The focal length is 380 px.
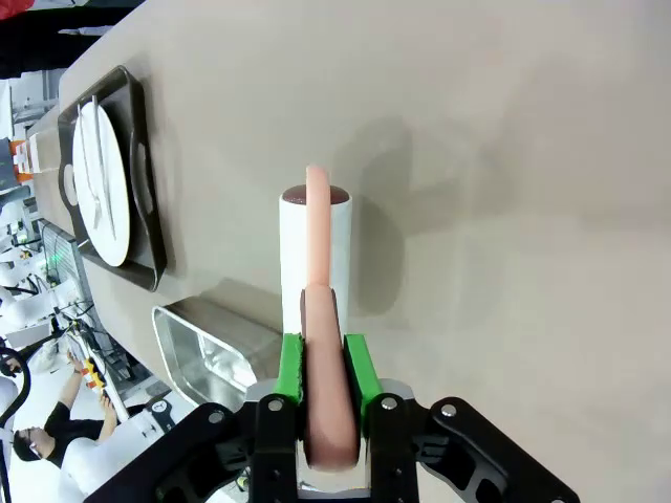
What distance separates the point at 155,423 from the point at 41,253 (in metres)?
2.177

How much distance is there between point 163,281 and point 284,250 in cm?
33.9

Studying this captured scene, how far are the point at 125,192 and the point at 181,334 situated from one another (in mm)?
194

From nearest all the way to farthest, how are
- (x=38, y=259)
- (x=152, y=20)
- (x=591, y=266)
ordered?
(x=591, y=266)
(x=152, y=20)
(x=38, y=259)

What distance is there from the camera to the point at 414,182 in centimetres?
22.3

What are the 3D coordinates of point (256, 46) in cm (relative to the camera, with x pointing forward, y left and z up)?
(25.9, 6.3, 16.4)

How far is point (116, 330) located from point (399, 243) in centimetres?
71.2

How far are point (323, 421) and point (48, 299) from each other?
6.345ft

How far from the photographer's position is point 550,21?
14.4 centimetres

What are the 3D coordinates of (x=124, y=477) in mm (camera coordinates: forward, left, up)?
(71, 52, -53)

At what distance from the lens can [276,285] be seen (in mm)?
330

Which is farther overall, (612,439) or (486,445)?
(612,439)

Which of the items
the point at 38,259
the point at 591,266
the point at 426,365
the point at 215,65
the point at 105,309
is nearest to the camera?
the point at 591,266

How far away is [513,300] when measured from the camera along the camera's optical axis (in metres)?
0.207

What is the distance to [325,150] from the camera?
0.833ft

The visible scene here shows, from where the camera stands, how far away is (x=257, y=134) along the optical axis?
0.286 metres

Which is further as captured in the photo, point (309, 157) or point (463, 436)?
point (309, 157)

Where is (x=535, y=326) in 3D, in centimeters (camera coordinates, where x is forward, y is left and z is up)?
(20.3, -11.8, -4.1)

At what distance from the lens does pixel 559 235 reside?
180 mm

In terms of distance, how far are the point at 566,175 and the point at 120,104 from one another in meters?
0.489

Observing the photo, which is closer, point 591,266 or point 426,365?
point 591,266

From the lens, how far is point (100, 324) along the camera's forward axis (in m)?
1.582

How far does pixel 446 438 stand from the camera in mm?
93
